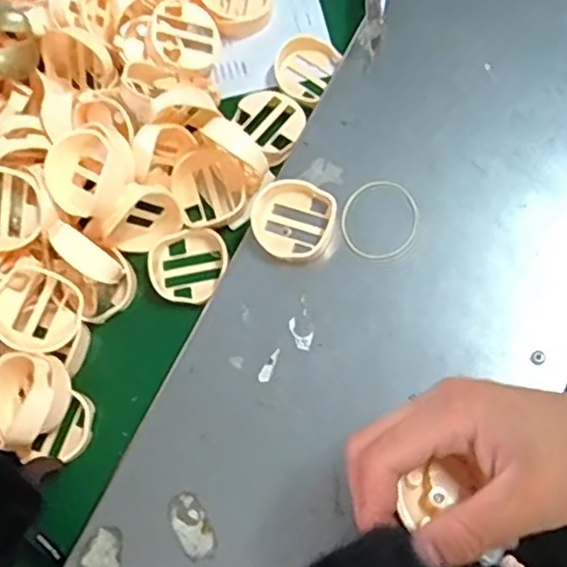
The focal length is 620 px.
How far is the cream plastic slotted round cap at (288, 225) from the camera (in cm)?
43.6
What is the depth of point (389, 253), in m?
0.439
